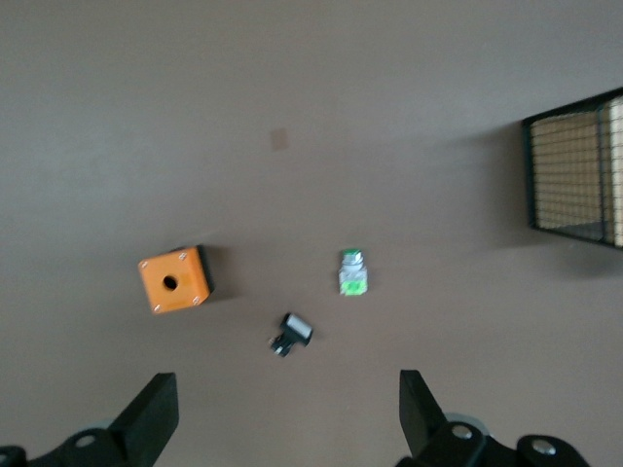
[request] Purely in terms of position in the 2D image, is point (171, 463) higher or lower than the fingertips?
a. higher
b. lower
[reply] b
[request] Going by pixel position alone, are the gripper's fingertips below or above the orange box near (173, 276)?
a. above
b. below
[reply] b
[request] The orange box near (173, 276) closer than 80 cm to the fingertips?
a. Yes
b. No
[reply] a
